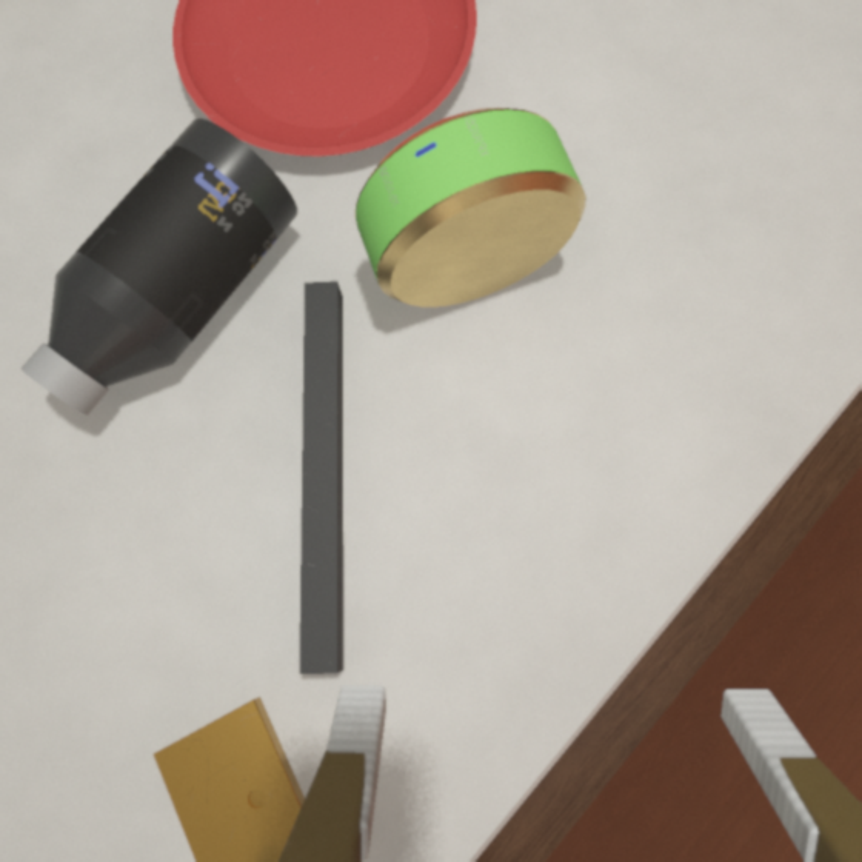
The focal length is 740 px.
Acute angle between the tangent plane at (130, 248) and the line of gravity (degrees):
84
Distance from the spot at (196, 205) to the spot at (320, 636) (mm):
170
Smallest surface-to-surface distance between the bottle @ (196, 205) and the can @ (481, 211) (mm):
34
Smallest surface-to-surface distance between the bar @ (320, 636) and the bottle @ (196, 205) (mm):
21
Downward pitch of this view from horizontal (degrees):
76
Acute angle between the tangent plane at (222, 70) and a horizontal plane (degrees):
24
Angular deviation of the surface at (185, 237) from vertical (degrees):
58
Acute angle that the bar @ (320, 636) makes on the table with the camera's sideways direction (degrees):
88
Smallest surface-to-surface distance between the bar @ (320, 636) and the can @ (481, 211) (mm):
20
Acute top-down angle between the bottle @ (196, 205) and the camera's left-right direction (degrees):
54
